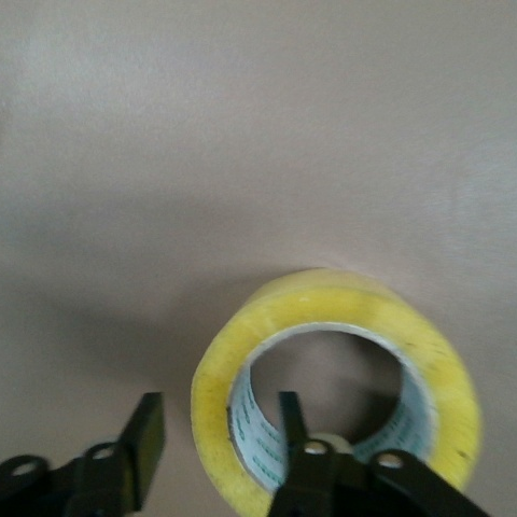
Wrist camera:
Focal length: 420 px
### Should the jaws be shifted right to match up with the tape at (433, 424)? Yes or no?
Yes.

